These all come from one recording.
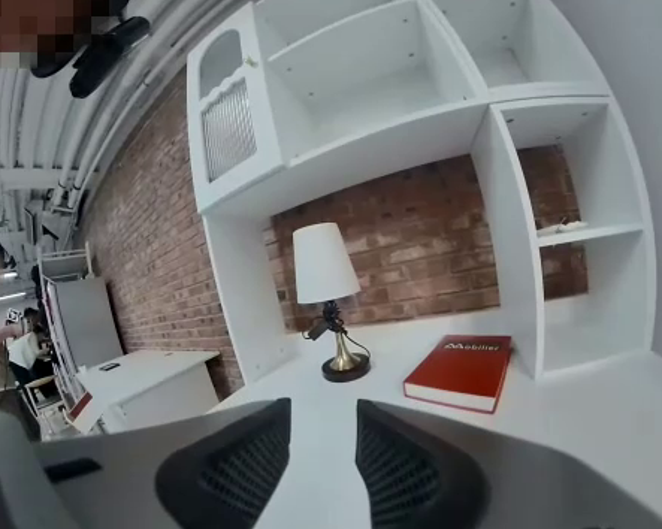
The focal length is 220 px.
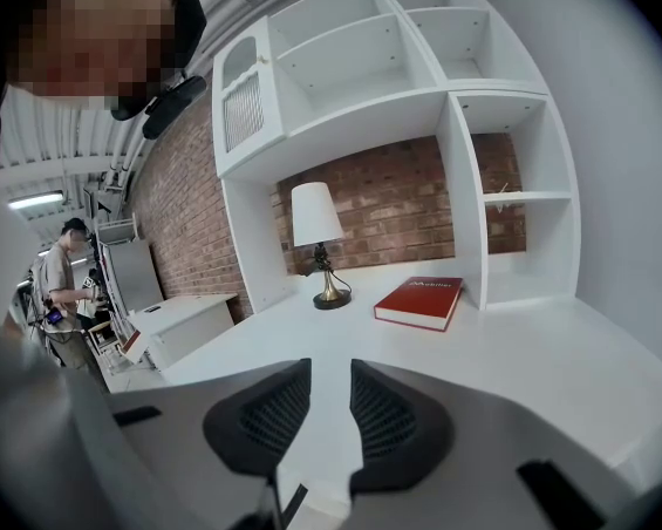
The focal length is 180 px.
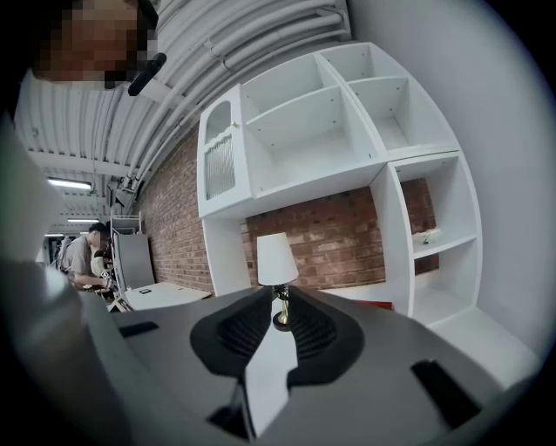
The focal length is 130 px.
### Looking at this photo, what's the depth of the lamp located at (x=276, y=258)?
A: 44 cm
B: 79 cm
A: 44 cm

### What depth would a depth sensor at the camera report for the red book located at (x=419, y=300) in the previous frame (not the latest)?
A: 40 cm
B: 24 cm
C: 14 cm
A: 40 cm

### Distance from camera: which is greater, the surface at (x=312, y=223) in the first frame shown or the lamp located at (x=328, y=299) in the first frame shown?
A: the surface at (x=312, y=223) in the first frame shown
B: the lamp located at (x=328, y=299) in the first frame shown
A: the surface at (x=312, y=223) in the first frame shown

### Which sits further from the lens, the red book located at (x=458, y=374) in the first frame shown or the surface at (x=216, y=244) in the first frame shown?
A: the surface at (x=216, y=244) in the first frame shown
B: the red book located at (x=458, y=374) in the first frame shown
A: the surface at (x=216, y=244) in the first frame shown

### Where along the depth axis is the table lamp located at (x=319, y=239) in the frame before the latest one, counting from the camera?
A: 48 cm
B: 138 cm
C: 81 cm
A: 48 cm

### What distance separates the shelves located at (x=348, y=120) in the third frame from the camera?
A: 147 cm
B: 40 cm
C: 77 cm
B: 40 cm

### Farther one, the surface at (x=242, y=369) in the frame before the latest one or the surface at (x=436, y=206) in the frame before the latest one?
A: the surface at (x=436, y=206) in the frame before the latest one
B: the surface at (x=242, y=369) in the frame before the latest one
A: the surface at (x=436, y=206) in the frame before the latest one

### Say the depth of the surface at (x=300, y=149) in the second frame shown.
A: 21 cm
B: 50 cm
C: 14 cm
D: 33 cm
B: 50 cm

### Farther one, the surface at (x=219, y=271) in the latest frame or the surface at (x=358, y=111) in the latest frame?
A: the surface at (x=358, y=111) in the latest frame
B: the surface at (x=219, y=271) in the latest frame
B: the surface at (x=219, y=271) in the latest frame

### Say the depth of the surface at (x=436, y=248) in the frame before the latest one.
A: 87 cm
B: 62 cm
B: 62 cm

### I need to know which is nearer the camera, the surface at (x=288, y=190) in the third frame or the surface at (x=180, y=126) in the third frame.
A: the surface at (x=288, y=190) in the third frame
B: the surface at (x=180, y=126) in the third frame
A: the surface at (x=288, y=190) in the third frame

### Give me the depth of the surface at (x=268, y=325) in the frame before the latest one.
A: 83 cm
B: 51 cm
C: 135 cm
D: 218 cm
B: 51 cm

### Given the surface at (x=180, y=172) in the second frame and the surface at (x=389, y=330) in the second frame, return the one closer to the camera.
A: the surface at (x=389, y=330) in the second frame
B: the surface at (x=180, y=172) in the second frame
A: the surface at (x=389, y=330) in the second frame

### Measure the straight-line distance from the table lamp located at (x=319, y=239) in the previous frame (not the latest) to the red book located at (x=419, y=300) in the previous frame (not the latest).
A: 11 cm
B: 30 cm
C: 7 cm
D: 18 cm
B: 30 cm

